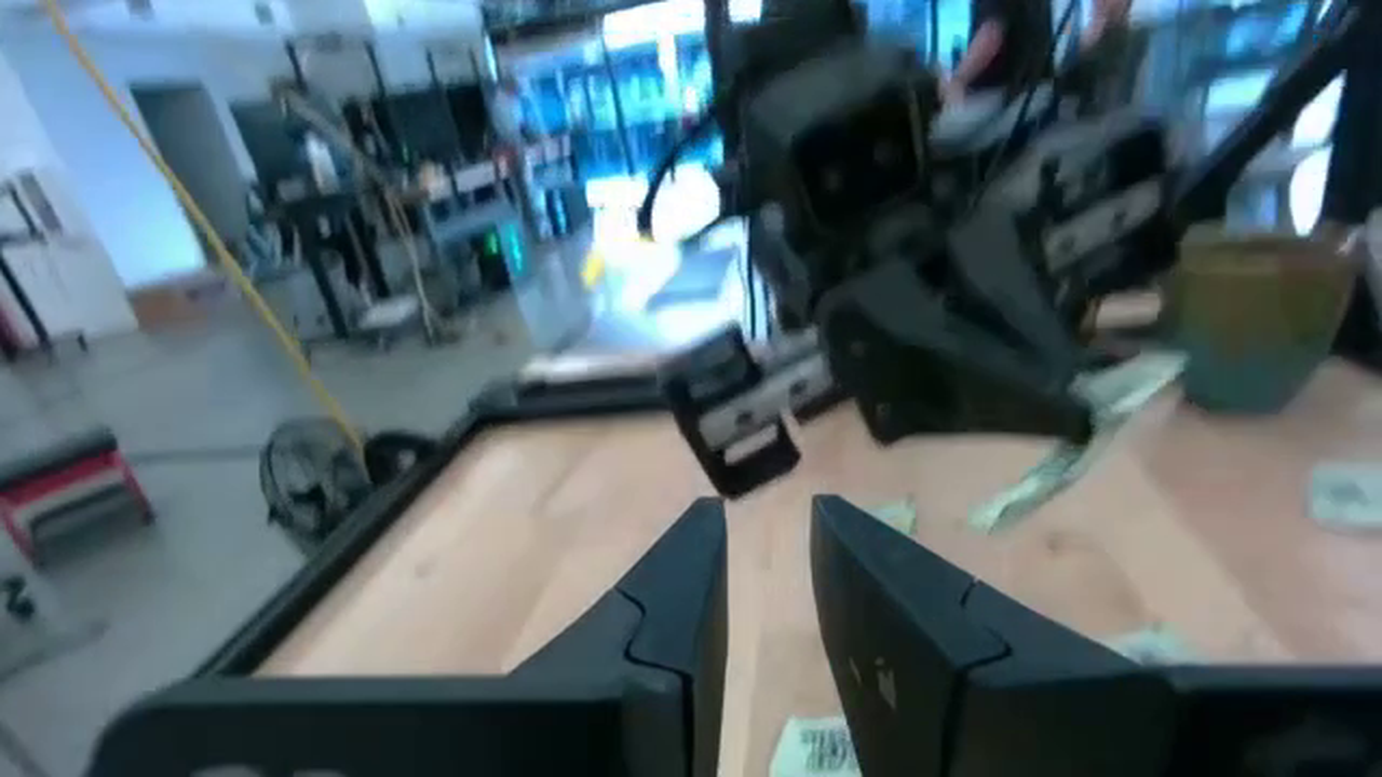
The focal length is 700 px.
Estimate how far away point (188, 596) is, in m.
2.106
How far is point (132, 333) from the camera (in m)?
5.370
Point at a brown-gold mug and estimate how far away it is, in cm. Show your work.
Pixel: (1264, 322)
Edge pixels: (1226, 410), (1270, 234)
Span in the image = √((1270 - 1226)² + (410 - 234)²) = 181 px
Actual span ≈ 11.9 cm
Distance = focal length · actual span / span in the image = 700 · 11.9 / 181 = 46.0 cm
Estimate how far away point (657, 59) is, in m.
4.509
